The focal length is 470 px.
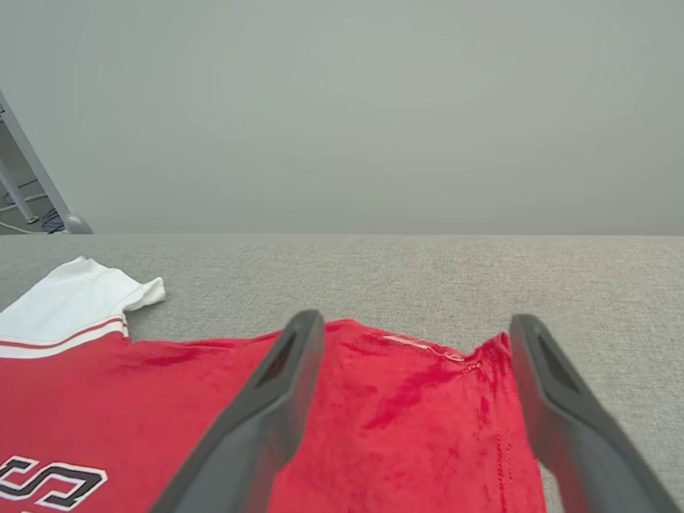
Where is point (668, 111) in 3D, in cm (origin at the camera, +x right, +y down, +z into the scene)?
(36.0, -16.2, 48.4)

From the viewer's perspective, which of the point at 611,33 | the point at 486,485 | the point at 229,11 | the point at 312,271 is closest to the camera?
the point at 486,485

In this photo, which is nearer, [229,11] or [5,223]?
[229,11]

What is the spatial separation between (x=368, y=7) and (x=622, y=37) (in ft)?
0.89

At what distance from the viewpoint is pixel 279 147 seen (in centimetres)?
65.7

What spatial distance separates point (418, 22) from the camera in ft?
1.69

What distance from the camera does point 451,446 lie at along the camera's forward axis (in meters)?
0.22

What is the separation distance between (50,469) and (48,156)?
26.35 inches

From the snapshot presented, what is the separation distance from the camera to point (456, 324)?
0.30 meters

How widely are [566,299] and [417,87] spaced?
1.121 feet

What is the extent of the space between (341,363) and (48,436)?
0.573 ft

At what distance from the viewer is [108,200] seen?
0.81 meters

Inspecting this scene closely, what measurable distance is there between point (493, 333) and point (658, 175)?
0.40 m

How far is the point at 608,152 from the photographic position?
1.733ft

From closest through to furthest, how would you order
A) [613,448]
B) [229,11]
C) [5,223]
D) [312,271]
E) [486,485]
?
[613,448] < [486,485] < [312,271] < [229,11] < [5,223]

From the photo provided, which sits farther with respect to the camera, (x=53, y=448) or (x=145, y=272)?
(x=145, y=272)

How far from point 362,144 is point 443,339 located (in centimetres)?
38.3

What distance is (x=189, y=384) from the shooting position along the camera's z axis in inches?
11.52

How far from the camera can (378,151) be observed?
616 mm

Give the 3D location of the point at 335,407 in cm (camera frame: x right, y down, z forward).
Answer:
(-0.3, 7.9, 24.4)

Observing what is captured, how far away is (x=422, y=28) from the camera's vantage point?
0.52m

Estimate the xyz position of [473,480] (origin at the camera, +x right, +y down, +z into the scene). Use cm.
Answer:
(6.1, 10.5, 20.8)

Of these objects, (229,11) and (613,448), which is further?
(229,11)
